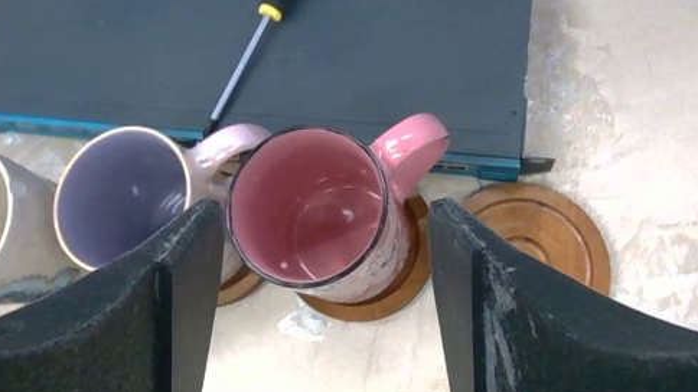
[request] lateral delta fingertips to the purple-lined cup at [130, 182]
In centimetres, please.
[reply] Should be 12.8 centimetres left.
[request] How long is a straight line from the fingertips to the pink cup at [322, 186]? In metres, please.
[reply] Roughly 0.247 metres.
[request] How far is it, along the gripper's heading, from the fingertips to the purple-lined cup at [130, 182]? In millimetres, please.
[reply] Around 151 millimetres to go.
